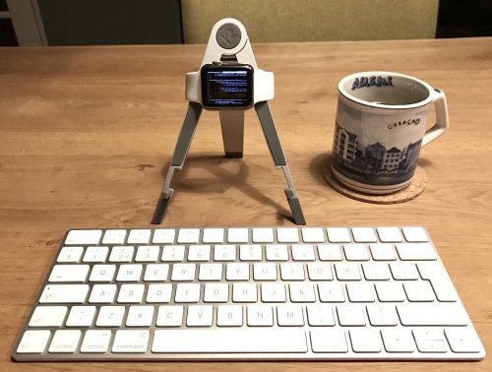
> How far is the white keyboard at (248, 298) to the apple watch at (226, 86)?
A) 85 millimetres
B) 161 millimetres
B
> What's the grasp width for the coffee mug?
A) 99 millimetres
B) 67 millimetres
A
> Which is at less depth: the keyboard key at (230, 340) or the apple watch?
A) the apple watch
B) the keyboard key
B
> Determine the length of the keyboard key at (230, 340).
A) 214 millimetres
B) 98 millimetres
B
